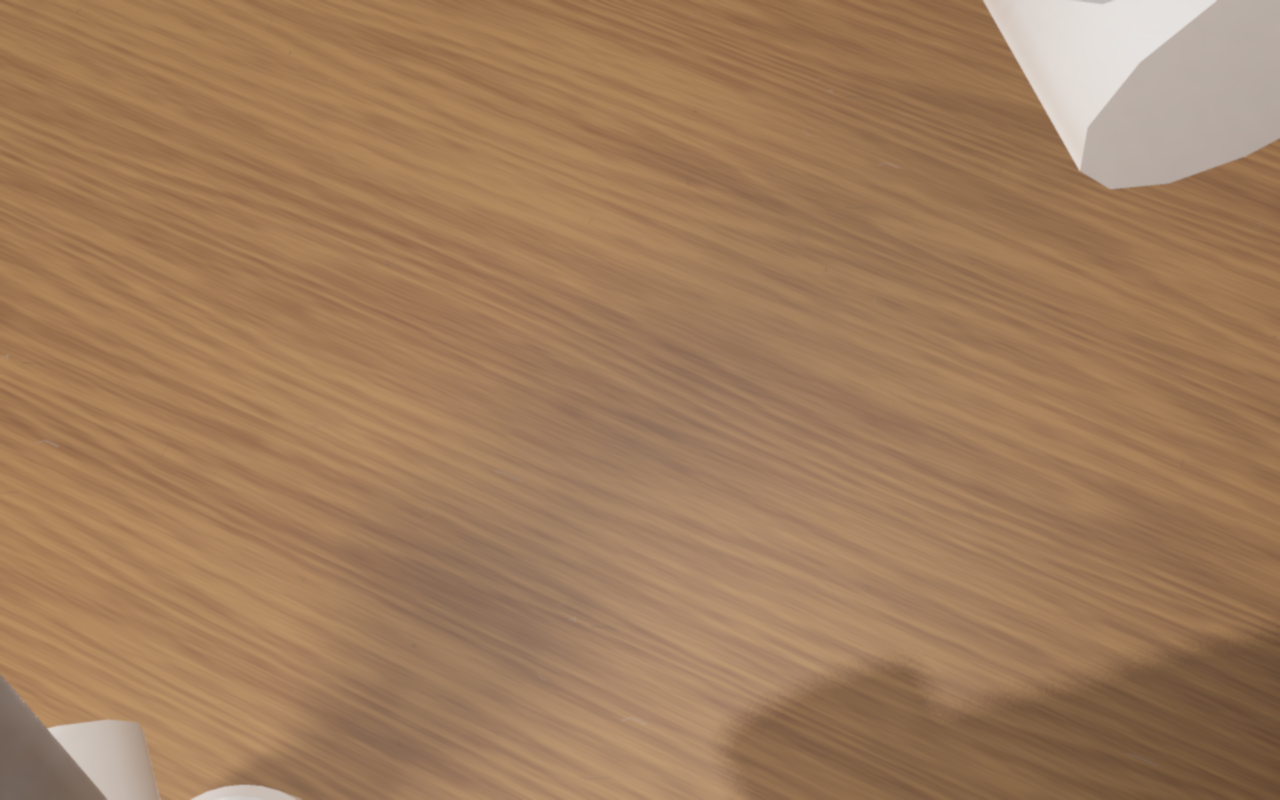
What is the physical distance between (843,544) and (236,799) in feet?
0.77

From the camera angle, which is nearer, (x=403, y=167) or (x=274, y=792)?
(x=274, y=792)

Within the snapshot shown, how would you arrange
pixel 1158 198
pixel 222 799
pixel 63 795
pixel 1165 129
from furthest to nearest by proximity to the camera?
pixel 1158 198, pixel 222 799, pixel 63 795, pixel 1165 129

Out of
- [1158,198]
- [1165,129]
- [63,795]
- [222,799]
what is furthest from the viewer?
[1158,198]

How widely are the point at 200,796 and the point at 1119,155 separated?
0.39m

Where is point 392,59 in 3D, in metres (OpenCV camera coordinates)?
(-0.110, -0.151, 0.597)

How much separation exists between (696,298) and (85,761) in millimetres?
316

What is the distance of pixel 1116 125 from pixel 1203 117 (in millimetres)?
16

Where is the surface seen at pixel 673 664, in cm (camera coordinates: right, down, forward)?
(1.2, 9.8, 50.0)

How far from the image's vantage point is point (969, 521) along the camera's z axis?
1.701ft

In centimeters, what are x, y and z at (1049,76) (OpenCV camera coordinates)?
(5.1, -4.0, 16.8)

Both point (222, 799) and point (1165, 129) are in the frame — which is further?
point (222, 799)

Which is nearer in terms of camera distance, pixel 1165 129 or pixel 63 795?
pixel 1165 129

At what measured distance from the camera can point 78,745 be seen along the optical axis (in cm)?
30.2

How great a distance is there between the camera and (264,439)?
1.750 ft

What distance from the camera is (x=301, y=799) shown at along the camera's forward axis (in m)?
0.48

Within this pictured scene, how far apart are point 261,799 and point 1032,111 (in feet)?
1.36

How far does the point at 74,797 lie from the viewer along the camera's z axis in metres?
0.23

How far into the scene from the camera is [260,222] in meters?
0.57

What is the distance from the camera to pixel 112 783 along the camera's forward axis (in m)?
0.30

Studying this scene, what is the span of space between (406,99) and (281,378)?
5.43 inches

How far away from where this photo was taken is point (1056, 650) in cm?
50.0

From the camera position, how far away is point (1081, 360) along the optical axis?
1.778 ft
